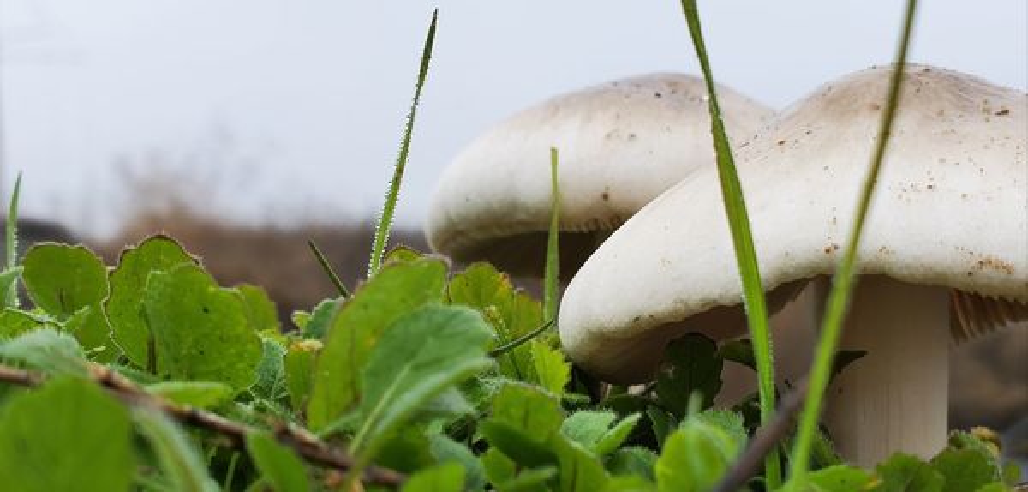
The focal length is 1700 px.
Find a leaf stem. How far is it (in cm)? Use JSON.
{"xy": [521, 340], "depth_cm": 29.8}
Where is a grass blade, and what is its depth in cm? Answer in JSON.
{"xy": [403, 156], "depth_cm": 30.6}
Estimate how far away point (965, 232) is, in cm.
32.9
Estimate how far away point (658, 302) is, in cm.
34.1
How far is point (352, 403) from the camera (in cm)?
24.6
